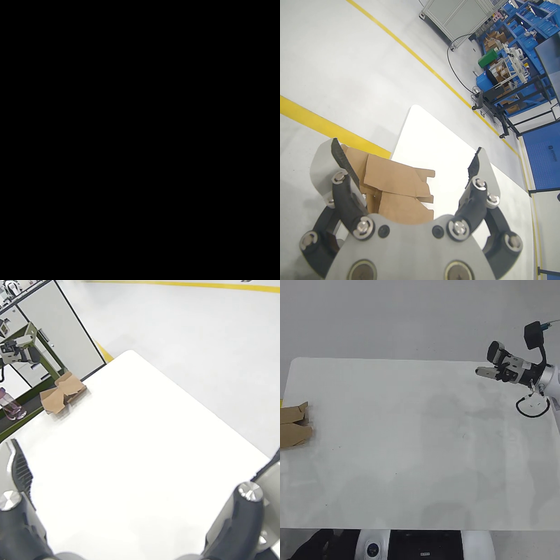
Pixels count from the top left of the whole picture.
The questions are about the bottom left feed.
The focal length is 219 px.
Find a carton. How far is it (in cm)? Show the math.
Location: (64, 392)
Edges: (44, 408), (77, 378)
Size in pixels = sqrt((77 - 44)^2 + (408 - 378)^2) = 45 px
Actual size: about 14.1 cm
Distance = focal length * actual size / size in pixels = 219 * 14.1 / 45 = 68.6 cm
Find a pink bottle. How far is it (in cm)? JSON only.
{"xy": [8, 404], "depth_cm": 108.9}
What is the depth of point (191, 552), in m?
0.285
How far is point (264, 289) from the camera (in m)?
1.871
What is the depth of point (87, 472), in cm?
47.1
